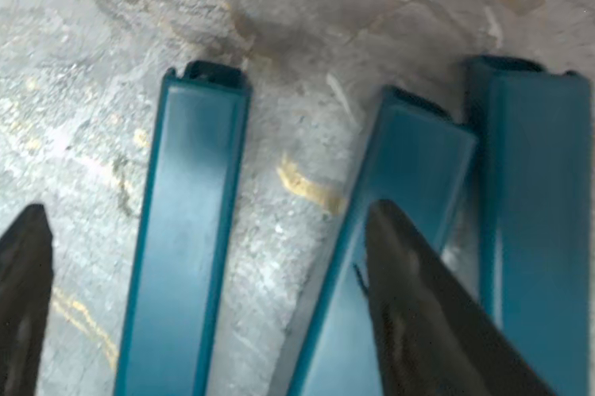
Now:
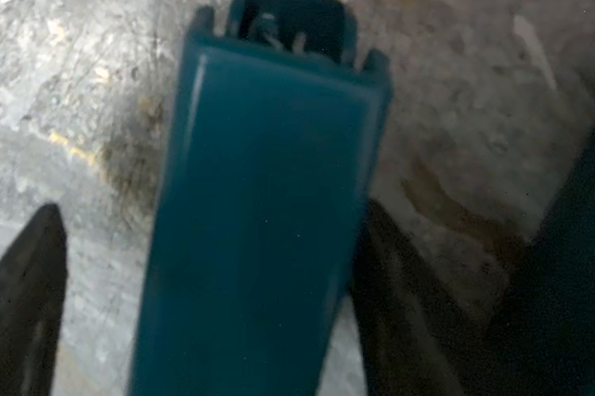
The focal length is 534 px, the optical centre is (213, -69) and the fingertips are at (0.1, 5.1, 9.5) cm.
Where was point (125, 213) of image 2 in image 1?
[125, 204]
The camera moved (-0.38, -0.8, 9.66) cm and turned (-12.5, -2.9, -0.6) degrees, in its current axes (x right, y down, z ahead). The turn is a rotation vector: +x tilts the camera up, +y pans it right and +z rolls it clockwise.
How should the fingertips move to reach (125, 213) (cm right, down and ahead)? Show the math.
Match in image 1: (125, 204)
Lens distortion: small
With the camera's turn undone = (125, 204) rotated by (12.5, 2.9, 0.6) degrees = (156, 68)
Parallax in y = 68 - 213 = -145 px
Pixels from centre = 68 - (-69) = 137 px
Depth = (focal length × move down - pixels from centre × move ahead) / parallax = (534 × (-0.8) - 137 × 9.66) / (-145) = (-427.2 - 1323.42) / (-145) = -1750.62 / (-145) = 12.1 cm
Right of the camera ≈ -2.0 cm
Down from the camera ≈ 6.0 cm
Offset = (right, down, depth) - fingertips = (-2.0, 6.0, 12.1) - (0.1, 5.1, 9.5) = (-2.1, 0.9, 2.6) cm
Would closing now pinch that exact spot? no
